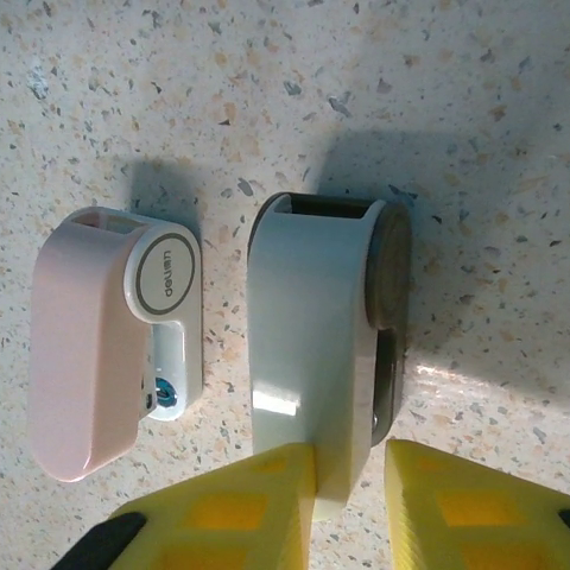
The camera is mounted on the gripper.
The pink mini stapler at [86, 356] — left of the gripper or not?
Options: Yes | No
Yes
Please tell me the depth of the pink mini stapler at [86, 356] as seen from the camera.
Options: 73 mm | 51 mm | 105 mm | 35 mm
105 mm
How far is the white stapler at [310, 344] laterally from where the fingertips are? A rough figure will do.
Left 7 mm.
